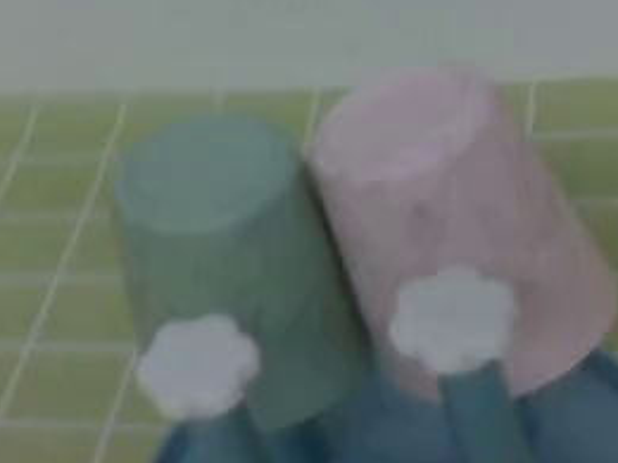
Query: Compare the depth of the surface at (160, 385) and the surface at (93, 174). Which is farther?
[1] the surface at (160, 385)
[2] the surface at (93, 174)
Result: [2]
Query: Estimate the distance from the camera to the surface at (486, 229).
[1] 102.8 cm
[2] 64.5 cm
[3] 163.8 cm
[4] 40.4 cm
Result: [4]
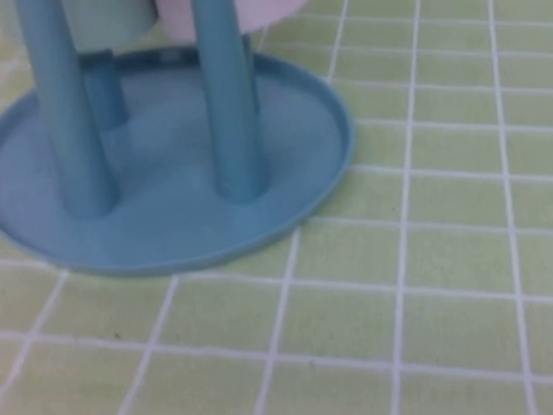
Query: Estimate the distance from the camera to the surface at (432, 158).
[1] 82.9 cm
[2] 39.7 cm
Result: [2]
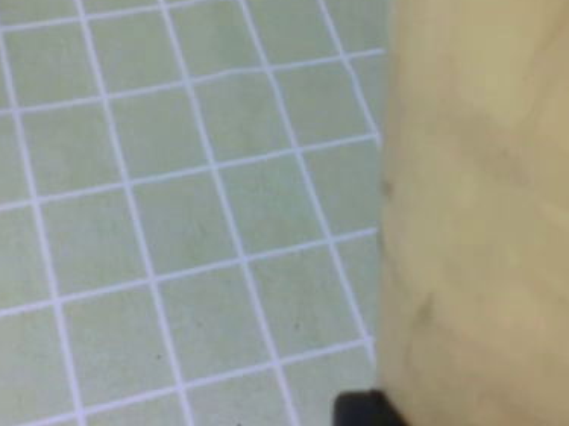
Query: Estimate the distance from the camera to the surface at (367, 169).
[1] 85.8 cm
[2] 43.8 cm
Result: [2]
